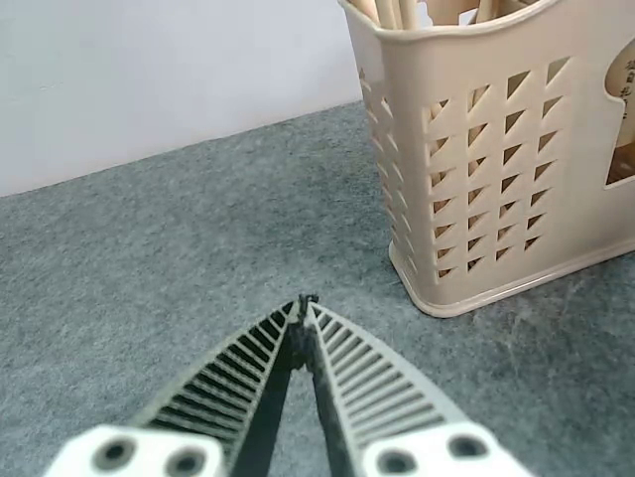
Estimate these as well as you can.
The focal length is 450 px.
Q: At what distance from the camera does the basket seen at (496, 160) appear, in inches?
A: That's 7.3 inches.
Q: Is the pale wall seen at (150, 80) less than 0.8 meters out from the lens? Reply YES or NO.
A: YES
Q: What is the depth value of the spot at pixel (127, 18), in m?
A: Roughly 0.393 meters.
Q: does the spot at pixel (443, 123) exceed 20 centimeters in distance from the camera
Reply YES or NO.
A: NO
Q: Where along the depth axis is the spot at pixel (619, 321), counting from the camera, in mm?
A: I'd estimate 224 millimeters.
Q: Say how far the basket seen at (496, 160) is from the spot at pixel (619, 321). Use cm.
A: Approximately 11.3 centimeters.
